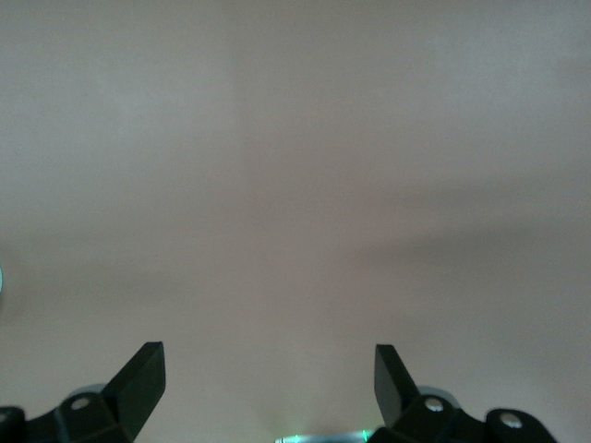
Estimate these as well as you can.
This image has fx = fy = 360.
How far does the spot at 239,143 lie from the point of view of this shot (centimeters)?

That's 54.0 cm.

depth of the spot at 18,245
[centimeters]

58.7 cm, roughly.

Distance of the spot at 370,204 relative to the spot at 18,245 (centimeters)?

Around 58.2 cm, point to point.

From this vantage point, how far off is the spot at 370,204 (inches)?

22.2 in or so.

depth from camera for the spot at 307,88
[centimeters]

That's 52.0 cm.

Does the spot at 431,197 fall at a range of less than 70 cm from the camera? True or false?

true

